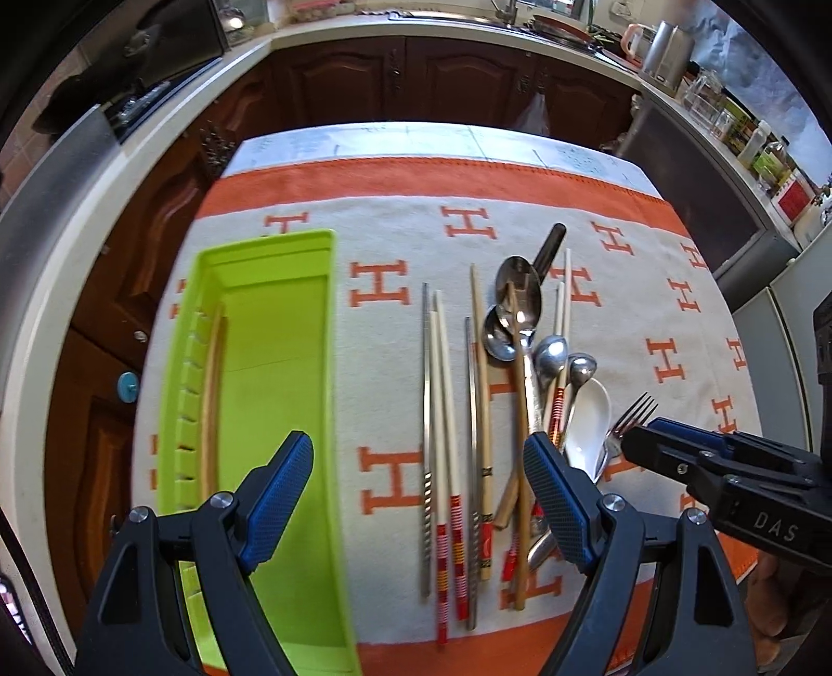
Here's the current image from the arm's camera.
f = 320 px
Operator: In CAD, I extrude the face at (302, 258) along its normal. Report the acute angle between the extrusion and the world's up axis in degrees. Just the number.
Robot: 77
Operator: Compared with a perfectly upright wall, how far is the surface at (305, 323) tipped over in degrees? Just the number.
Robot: 88
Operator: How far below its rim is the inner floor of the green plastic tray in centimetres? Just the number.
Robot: 4.3
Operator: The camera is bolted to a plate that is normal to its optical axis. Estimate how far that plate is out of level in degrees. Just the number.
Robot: 26
